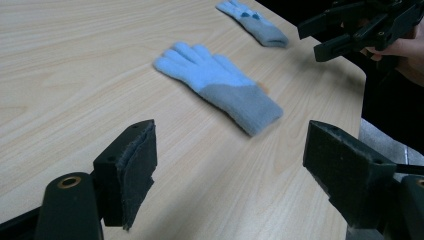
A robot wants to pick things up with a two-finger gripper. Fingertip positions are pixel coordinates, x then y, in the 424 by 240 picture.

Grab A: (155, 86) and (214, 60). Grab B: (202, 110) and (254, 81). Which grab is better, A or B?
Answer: B

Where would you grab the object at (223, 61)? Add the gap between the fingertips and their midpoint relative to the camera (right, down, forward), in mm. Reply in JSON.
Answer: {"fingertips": [[195, 101], [240, 69]], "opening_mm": 90, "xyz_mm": [11, -38, 228]}

